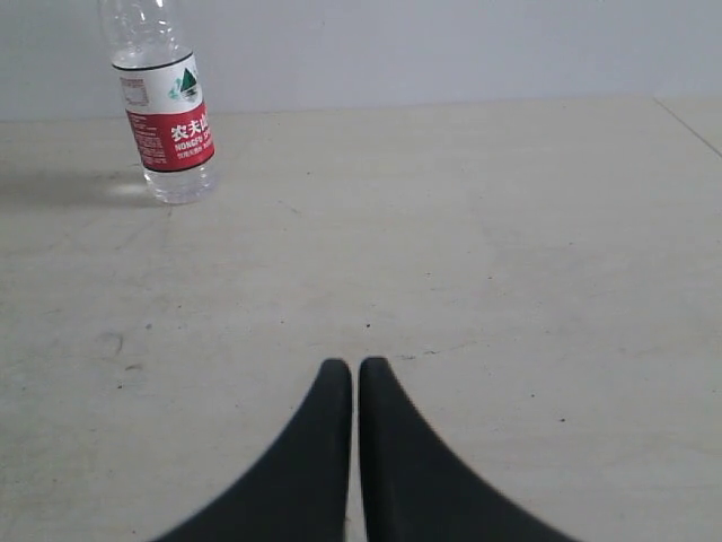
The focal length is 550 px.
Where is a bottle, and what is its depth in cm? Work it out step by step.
Position in the image: (151, 55)
Opposite edges: (126, 106), (199, 85)
Span in the image = sqrt((199 - 126)**2 + (106 - 85)**2) = 76 px
Physical span ~ 6.1 cm
Distance = focal length * physical span / span in the image = 550 * 6.1 / 76 = 44.1 cm
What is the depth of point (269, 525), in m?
0.06
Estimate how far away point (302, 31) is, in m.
0.61
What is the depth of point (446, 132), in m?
0.61
